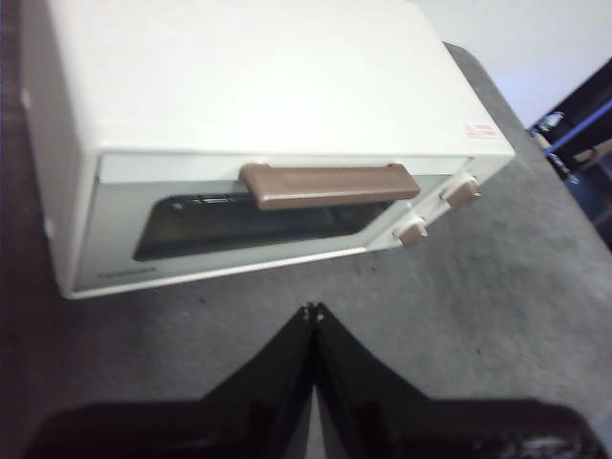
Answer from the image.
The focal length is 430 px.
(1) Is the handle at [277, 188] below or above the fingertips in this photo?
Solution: above
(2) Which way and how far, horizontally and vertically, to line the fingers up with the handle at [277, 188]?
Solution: left 2.0 centimeters; up 0.7 centimeters
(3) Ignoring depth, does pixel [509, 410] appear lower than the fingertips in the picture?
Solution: yes
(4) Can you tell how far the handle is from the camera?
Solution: 24.8 centimeters
